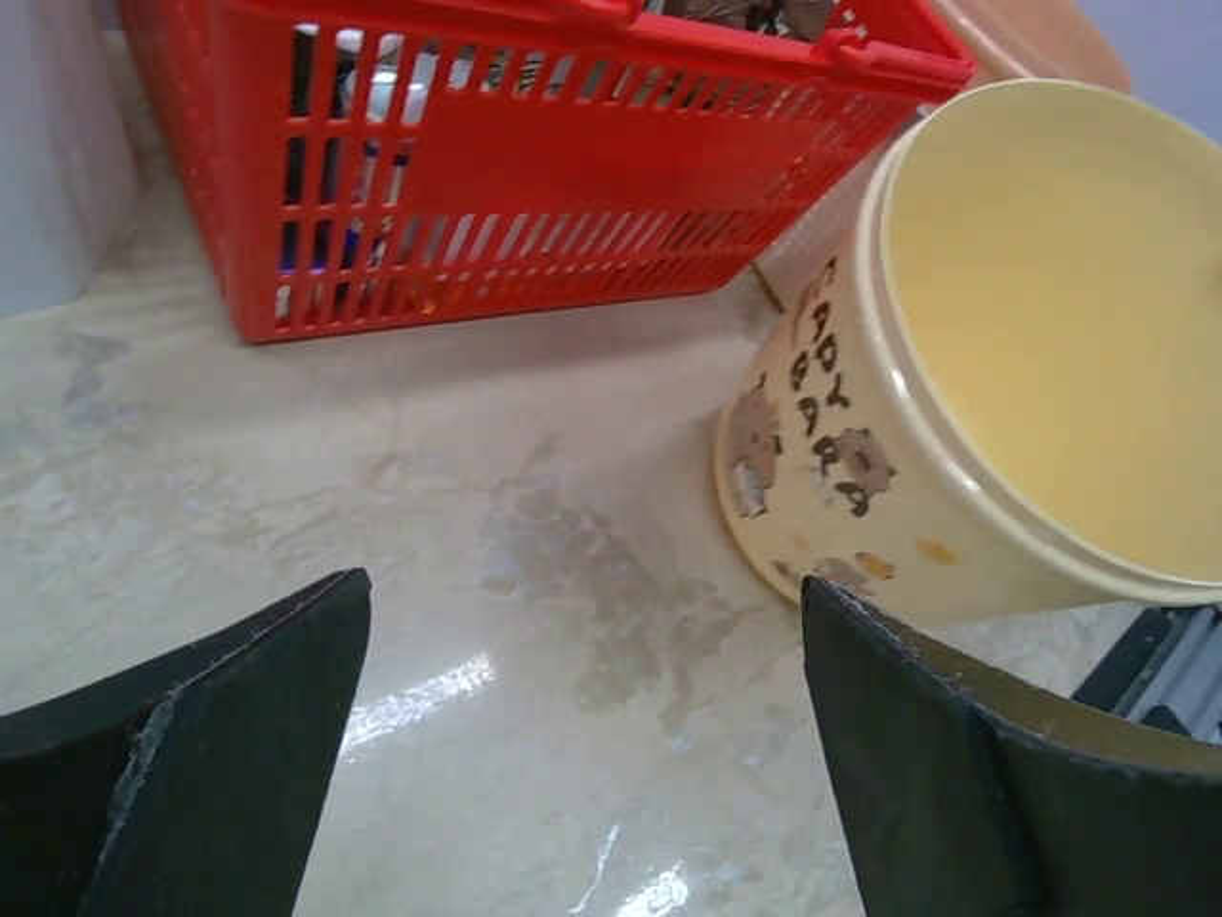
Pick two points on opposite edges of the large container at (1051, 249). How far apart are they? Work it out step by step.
True size ~ 22.8 cm
Opposite edges: (969, 94), (969, 616)
Size in the image = 616 - 94 = 522 px
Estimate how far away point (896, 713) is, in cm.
9.7
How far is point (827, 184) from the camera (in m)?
0.518
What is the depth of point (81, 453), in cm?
34.6
